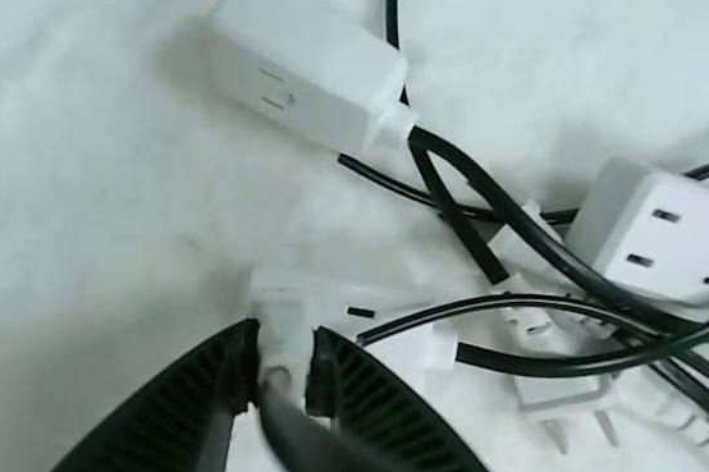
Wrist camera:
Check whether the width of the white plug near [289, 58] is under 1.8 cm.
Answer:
No.
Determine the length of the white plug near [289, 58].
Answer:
5.5 cm.
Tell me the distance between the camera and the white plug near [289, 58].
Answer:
13.6 cm.
